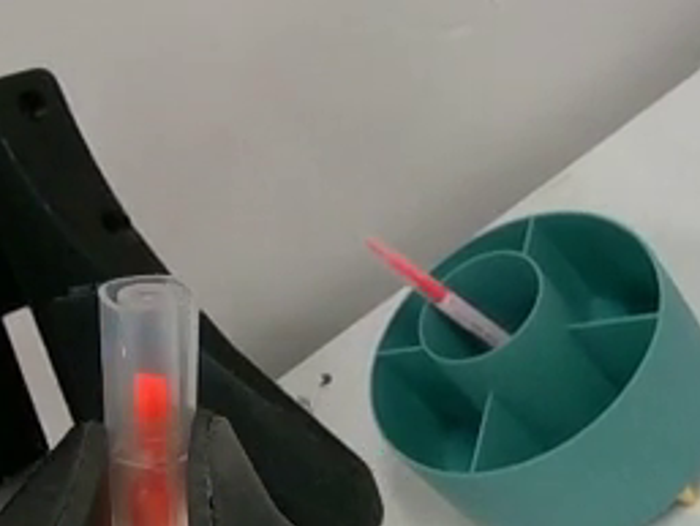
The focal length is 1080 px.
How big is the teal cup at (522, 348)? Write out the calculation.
Real span ≈ 14.8 cm
Endpoints: (439, 265), (674, 500)
Span in the image = √((674 − 439)² + (500 − 265)²) = 332 px
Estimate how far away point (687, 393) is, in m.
0.455
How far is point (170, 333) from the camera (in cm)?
14.6
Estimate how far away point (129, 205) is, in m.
0.704
